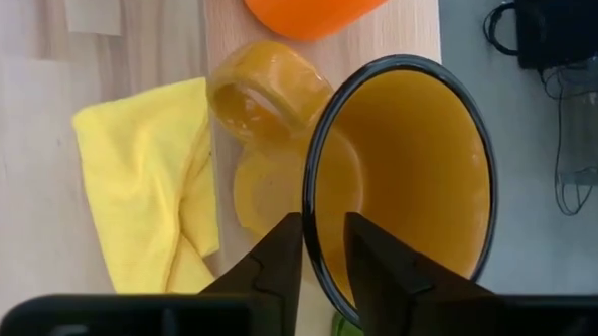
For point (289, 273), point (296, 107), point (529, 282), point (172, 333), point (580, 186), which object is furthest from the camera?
point (580, 186)

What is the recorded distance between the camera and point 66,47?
0.924ft

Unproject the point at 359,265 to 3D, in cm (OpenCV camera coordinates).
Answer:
(1.7, 2.7, 8.9)

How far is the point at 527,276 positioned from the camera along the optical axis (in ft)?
6.441

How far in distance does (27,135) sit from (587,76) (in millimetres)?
3006

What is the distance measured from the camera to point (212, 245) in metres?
0.303

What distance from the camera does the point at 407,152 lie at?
0.152m

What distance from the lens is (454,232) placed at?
0.462ft

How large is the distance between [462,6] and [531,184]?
44.56 inches

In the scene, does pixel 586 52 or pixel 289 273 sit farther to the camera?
pixel 586 52

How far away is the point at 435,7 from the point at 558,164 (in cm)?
242.8

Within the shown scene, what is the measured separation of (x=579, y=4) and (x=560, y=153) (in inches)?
35.81

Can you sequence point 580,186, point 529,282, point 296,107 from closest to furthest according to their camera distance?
point 296,107
point 529,282
point 580,186

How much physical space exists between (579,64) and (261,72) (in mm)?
2853

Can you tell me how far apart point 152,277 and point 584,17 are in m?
2.310

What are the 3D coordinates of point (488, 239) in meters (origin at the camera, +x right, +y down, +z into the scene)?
(0.079, 0.030, 0.136)

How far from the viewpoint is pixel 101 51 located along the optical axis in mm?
293

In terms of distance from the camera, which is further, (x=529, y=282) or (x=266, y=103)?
(x=529, y=282)

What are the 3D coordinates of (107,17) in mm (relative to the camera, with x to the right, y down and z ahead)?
(-175, -138, 296)

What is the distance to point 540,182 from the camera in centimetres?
202.9

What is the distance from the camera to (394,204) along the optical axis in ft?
0.524

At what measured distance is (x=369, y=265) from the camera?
0.082 metres

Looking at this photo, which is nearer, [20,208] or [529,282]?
[20,208]
